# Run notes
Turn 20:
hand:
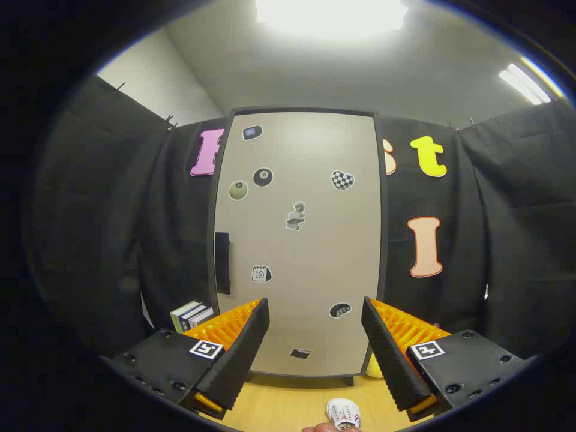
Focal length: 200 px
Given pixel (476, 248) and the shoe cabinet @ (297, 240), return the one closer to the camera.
the shoe cabinet @ (297, 240)

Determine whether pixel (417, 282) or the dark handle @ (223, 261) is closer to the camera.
the dark handle @ (223, 261)

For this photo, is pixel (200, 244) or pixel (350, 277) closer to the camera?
pixel (350, 277)

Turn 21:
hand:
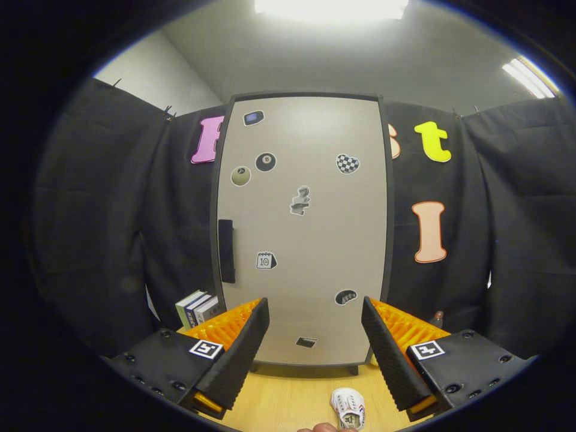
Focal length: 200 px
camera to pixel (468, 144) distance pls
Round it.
66 centimetres

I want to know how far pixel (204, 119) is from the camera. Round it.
96 centimetres

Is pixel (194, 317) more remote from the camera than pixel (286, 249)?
yep

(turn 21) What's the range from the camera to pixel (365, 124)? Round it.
36 centimetres

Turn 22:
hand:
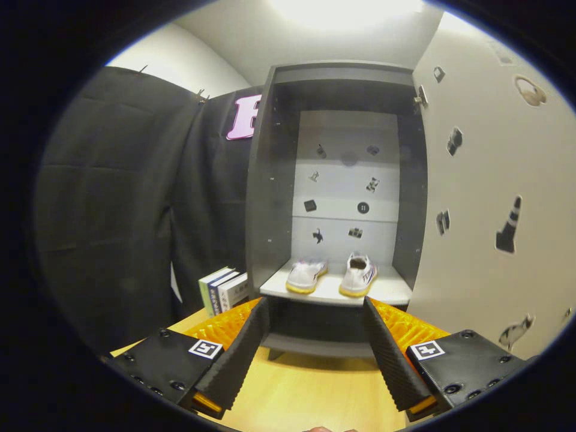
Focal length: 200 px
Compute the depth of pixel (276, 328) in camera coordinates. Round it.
46 centimetres

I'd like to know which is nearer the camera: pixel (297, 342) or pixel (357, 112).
pixel (297, 342)

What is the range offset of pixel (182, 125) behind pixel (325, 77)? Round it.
47 centimetres

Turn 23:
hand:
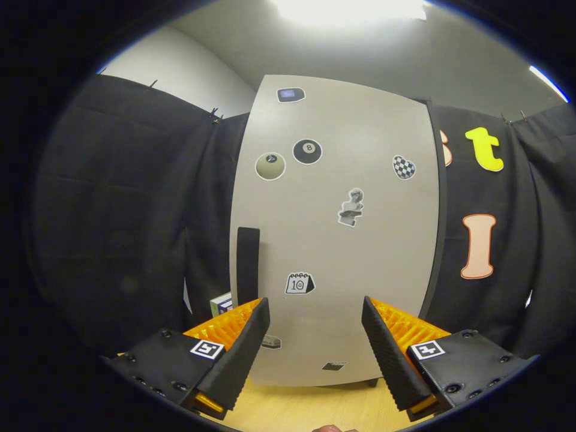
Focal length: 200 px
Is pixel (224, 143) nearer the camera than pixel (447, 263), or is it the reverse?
pixel (447, 263)

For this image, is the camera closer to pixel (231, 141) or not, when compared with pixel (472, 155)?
nope

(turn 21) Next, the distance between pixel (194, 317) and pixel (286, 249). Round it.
45 centimetres

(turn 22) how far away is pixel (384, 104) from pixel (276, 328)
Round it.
79 centimetres

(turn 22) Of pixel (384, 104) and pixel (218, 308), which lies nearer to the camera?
pixel (384, 104)

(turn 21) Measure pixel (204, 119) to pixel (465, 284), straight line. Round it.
179 centimetres

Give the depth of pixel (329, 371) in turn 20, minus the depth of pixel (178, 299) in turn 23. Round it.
-44 centimetres

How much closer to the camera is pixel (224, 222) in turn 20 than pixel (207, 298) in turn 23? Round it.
39 centimetres

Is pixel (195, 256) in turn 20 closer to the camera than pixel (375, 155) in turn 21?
nope

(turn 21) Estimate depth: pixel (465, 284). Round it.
64 centimetres

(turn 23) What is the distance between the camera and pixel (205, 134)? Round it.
96 centimetres

